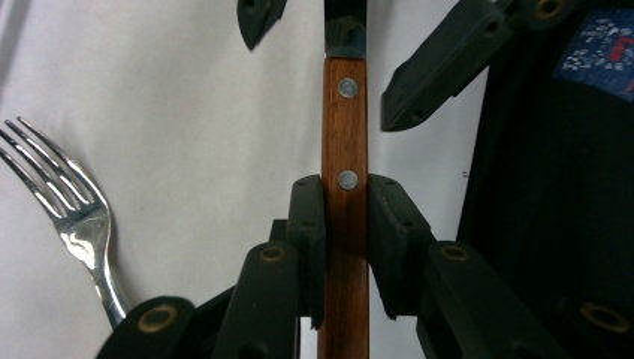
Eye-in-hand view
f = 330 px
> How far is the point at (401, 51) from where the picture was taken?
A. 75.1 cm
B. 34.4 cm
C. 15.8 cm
C.
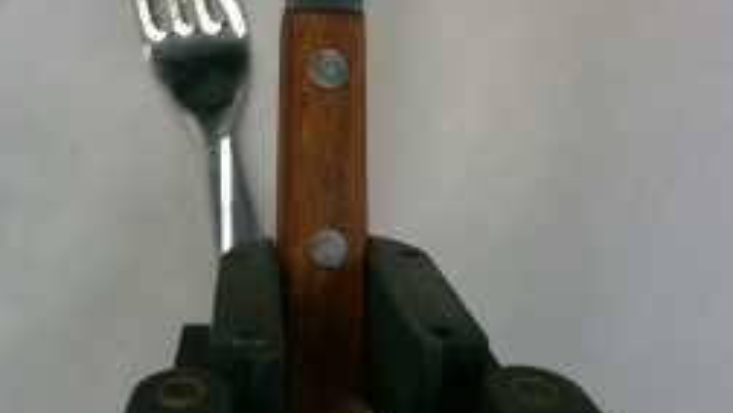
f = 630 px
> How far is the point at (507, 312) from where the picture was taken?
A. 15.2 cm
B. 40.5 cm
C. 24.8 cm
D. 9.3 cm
A.
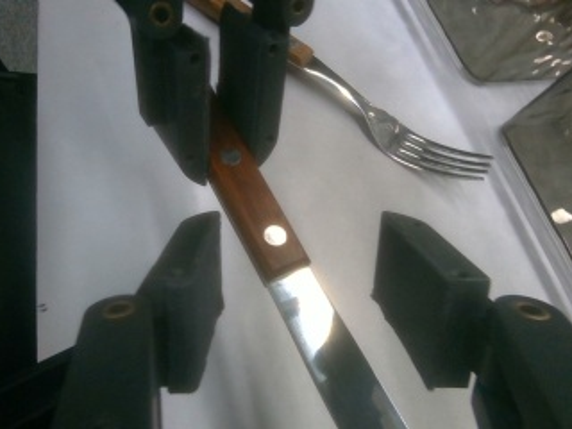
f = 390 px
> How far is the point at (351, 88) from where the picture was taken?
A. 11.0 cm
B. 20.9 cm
B.
